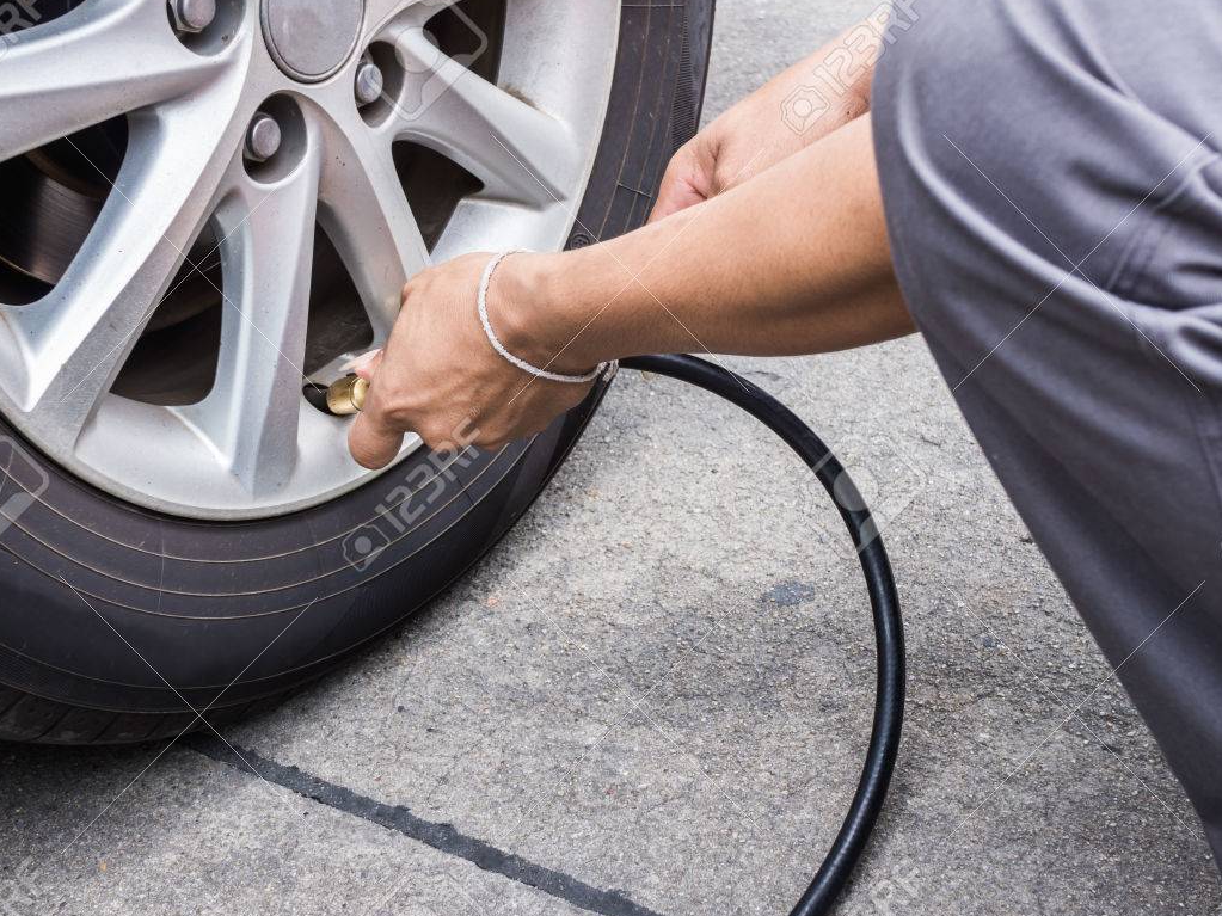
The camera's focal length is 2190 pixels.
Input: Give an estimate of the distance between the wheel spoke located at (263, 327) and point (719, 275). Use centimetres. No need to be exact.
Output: 28 cm.
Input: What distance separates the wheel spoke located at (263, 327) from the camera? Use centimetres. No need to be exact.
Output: 101 cm.
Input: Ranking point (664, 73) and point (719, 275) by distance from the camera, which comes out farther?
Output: Point (664, 73).
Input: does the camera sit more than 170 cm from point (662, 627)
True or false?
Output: False.
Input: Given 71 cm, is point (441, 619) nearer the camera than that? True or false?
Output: False.
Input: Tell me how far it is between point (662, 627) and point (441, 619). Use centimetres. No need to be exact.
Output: 11 cm.
